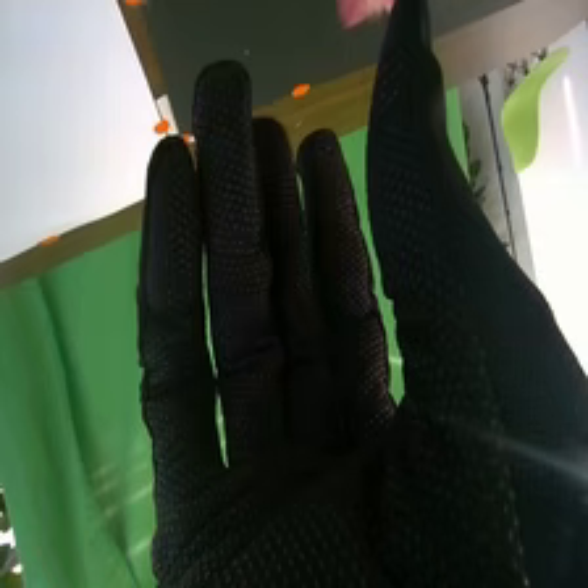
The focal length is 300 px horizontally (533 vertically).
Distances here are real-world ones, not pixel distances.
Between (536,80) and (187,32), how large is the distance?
115.81 inches

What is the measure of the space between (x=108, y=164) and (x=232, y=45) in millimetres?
124

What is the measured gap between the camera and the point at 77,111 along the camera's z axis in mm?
192

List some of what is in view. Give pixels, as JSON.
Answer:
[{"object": "pink petal", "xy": [360, 11]}]

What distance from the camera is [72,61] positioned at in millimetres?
164

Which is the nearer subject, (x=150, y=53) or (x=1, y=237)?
(x=150, y=53)

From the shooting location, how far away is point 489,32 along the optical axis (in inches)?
14.53

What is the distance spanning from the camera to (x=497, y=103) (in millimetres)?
2469

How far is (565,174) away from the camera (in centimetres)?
235.8

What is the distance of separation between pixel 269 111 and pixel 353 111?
12.9cm

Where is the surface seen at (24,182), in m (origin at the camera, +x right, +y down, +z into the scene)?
(-0.204, -0.046, 0.220)

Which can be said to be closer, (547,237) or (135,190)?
(135,190)

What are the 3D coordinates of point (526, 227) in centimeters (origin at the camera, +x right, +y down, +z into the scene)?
(194.4, -31.0, 249.3)

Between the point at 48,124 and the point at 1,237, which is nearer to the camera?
the point at 48,124

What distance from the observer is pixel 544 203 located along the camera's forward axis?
2.44m

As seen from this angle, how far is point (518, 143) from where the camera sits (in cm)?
242.1

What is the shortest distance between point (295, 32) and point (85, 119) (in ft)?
0.50

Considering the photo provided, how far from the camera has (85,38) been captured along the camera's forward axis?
15.7 centimetres
